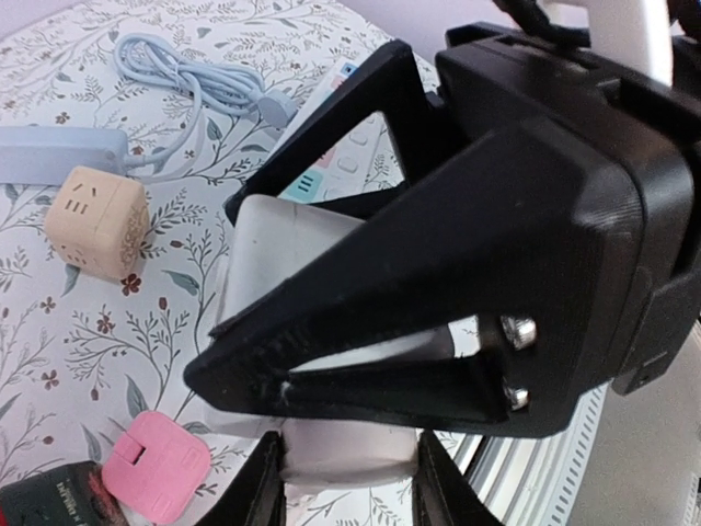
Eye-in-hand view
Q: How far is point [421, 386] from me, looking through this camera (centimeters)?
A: 7.3 cm
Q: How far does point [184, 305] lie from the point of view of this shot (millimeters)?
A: 252 mm
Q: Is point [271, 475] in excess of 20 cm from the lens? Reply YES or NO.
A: NO
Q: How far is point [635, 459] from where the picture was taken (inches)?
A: 13.0 in
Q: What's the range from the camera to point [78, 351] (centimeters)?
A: 20.7 cm
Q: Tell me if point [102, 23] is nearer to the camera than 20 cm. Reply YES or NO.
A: NO
